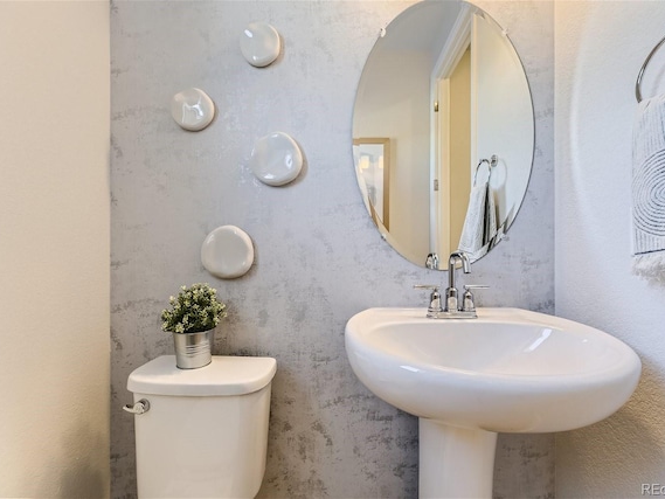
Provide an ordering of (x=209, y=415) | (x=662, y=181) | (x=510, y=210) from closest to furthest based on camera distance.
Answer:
(x=662, y=181) < (x=209, y=415) < (x=510, y=210)

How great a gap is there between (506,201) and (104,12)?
4.44ft

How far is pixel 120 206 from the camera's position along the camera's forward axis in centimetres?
108

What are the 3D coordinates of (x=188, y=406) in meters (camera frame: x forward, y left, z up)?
(0.84, 0.35, -0.38)

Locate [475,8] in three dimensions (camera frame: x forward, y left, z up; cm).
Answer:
(105, -44, 74)

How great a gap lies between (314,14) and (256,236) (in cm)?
70

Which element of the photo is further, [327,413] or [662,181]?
[327,413]

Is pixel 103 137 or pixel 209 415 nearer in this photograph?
pixel 209 415

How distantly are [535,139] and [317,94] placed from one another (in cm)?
69

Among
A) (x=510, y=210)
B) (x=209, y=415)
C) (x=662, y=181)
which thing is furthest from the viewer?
(x=510, y=210)

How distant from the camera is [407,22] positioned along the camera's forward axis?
105 cm

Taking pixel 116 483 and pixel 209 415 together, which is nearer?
pixel 209 415

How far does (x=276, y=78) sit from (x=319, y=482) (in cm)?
124

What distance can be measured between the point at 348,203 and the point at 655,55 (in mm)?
771

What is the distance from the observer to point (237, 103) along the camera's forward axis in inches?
42.0

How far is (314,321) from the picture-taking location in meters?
1.05

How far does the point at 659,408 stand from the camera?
2.29ft

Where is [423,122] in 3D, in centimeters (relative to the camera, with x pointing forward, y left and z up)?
(105, -28, 39)

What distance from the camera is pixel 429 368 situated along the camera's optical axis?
543 mm

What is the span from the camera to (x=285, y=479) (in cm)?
105

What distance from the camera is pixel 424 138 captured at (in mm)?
1050

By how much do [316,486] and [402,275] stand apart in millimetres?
694

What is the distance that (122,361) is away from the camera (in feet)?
3.55
